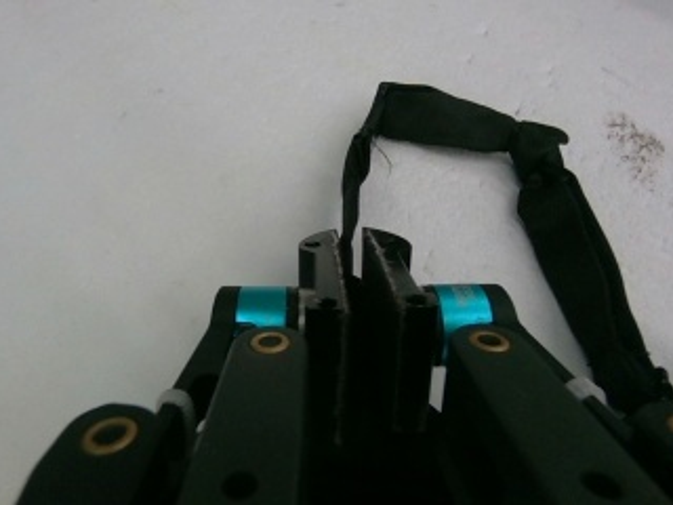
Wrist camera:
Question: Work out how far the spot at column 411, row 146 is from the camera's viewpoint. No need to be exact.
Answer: 14 centimetres

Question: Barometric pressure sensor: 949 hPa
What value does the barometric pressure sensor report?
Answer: 949 hPa

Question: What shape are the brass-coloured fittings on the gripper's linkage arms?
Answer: Round rings

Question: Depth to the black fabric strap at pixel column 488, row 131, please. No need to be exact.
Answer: 13 centimetres

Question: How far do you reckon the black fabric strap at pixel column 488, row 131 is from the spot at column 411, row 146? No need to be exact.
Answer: 2 centimetres

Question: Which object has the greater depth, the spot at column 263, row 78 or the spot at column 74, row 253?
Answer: the spot at column 263, row 78

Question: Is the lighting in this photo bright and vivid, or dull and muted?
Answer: Dull and muted

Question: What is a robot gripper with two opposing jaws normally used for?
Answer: Grasping and holding objects

